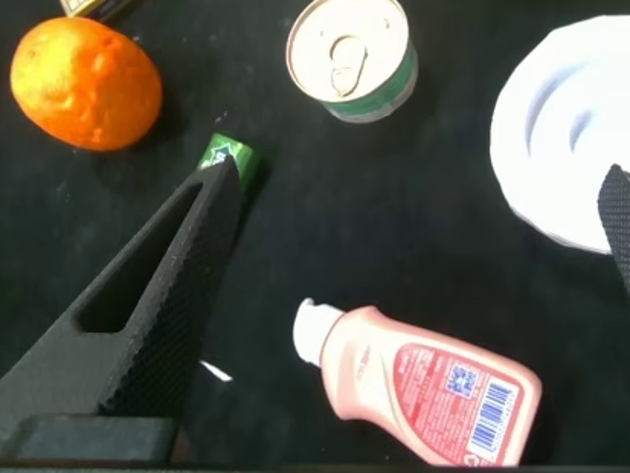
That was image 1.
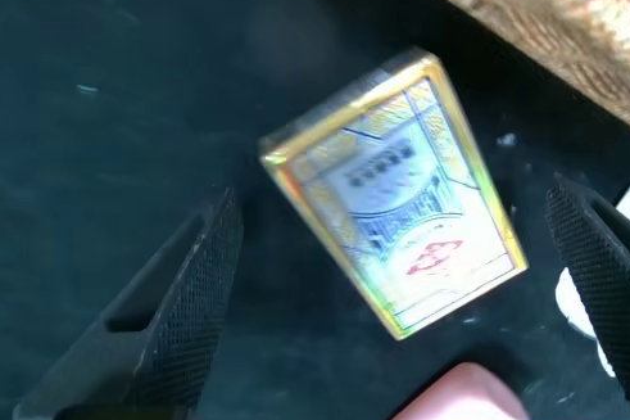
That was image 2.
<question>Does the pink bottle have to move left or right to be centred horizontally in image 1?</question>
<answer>left</answer>
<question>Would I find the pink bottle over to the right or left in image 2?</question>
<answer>right</answer>
